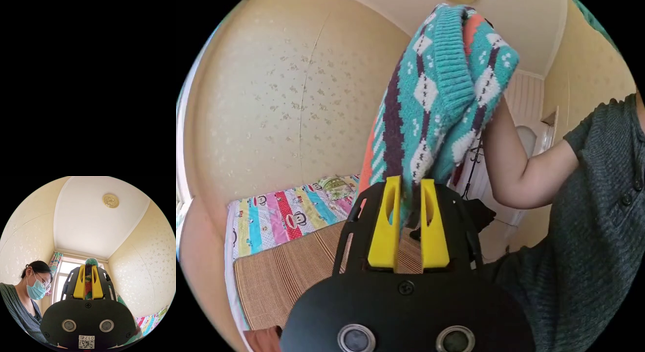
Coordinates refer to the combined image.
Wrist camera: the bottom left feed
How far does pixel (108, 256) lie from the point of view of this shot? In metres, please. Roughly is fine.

Pixel (108, 256) sits about 2.22 metres away.

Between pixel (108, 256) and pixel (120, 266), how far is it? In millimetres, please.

Close to 770 millimetres.

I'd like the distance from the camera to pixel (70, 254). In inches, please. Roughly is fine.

About 66 inches from the camera.

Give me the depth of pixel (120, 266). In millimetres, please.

The depth is 1602 millimetres.

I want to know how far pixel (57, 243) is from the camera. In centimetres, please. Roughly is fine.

The camera is 150 centimetres from pixel (57, 243).

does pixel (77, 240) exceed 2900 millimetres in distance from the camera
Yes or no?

no

